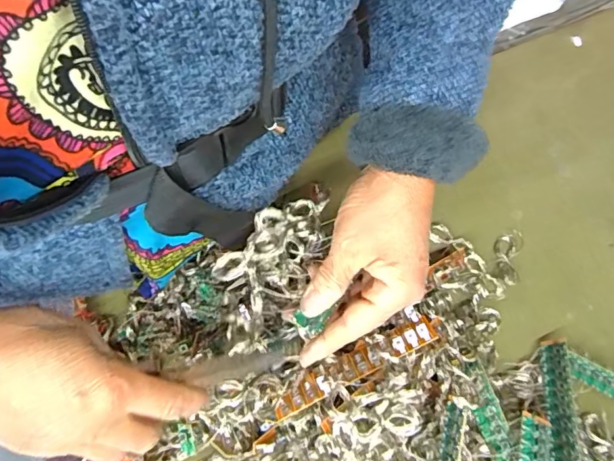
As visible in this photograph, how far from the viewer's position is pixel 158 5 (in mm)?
157

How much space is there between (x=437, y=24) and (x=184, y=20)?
0.16 m

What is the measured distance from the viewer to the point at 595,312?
431 mm

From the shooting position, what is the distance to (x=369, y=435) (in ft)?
1.07

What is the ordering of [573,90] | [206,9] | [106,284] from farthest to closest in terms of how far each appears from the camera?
[573,90], [106,284], [206,9]

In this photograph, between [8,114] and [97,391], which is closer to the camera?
[8,114]

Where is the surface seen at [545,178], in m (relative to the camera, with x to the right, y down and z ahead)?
(0.231, -0.050, 0.460)

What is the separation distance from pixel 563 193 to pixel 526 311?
0.388ft

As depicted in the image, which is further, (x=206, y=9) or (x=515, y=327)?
(x=515, y=327)

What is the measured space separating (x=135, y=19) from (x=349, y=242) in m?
0.17

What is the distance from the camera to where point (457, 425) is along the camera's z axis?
317 mm

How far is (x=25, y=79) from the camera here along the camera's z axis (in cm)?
16.8

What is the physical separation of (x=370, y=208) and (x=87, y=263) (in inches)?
6.77

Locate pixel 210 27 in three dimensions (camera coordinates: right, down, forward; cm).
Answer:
(-3.4, -7.3, 17.5)

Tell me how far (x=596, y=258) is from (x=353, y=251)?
0.928ft

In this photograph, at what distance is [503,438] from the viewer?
0.36 metres

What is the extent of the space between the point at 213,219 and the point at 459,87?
6.70 inches

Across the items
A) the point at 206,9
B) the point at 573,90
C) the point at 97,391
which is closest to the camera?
the point at 206,9

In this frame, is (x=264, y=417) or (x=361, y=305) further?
(x=264, y=417)

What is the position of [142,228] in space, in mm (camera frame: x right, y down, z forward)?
(-102, -2, 313)

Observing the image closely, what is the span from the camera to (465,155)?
0.919 ft

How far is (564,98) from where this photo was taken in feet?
1.57

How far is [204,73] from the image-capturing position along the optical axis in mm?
194
